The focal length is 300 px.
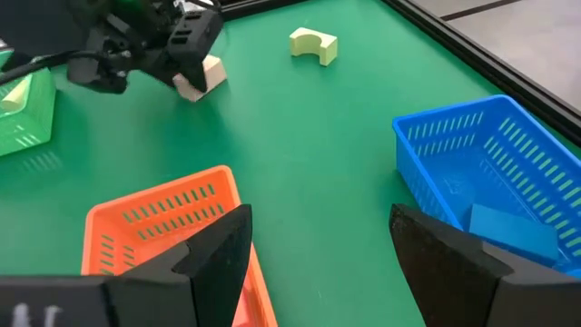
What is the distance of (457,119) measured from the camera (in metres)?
0.263

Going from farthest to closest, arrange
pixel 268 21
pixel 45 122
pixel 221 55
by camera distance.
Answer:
pixel 268 21 > pixel 221 55 > pixel 45 122

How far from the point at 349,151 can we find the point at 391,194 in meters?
0.064

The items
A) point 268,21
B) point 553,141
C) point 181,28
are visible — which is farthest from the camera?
point 268,21

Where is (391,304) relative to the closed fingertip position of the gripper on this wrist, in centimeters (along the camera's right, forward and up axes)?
(6.4, 10.8, -8.5)

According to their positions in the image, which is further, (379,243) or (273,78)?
(273,78)

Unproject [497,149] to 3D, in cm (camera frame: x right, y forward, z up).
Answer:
(19.2, 27.2, 1.5)

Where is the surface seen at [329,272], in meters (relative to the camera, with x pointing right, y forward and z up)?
(0.030, 0.235, -0.086)

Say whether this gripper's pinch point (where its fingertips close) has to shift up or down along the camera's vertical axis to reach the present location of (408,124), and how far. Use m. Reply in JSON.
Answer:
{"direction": "up", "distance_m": 0.053}

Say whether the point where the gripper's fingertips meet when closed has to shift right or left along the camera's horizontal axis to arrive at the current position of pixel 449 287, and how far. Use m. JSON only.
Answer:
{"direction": "right", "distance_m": 0.028}

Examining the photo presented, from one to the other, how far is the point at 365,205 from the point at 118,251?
0.688 ft

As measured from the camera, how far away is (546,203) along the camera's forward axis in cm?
23.6

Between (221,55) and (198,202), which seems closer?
(198,202)

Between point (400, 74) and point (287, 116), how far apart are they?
0.160 m

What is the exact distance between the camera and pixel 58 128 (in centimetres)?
36.6

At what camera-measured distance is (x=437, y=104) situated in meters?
0.340

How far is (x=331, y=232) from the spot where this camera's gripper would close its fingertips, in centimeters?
15.4

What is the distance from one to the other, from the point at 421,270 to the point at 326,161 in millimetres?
222

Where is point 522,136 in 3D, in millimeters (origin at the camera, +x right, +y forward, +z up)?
(196, 248, 24)

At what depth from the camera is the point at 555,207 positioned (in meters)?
0.230

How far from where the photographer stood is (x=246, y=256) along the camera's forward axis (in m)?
0.094

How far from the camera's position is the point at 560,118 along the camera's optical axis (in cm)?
29.6

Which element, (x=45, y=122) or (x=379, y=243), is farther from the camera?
(x=45, y=122)

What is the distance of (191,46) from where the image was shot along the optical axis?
25.7 cm

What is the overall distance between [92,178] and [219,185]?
0.169 metres

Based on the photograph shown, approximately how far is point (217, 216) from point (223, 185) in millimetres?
38

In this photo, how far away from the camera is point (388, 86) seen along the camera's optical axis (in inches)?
14.40
